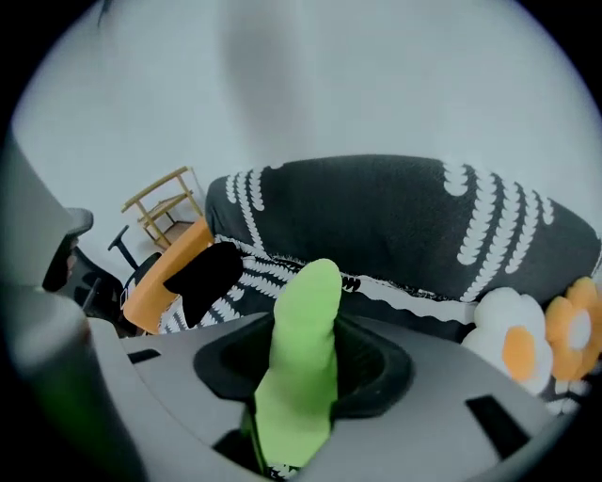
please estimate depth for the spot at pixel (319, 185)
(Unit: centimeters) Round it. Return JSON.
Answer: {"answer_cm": 30}
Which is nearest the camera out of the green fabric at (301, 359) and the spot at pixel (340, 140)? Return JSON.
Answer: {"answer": "green fabric at (301, 359)"}
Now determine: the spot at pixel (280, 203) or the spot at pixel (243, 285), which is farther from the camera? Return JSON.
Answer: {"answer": "spot at pixel (243, 285)"}
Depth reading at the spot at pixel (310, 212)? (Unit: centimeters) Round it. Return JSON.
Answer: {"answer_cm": 34}
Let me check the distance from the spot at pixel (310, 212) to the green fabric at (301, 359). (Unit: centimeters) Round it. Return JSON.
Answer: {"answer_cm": 30}
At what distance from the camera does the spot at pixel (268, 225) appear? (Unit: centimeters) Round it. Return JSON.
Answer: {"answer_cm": 43}
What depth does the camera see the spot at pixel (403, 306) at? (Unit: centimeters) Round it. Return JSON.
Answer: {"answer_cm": 29}
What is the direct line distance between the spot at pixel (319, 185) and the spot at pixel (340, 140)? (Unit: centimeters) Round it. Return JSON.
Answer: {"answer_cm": 11}
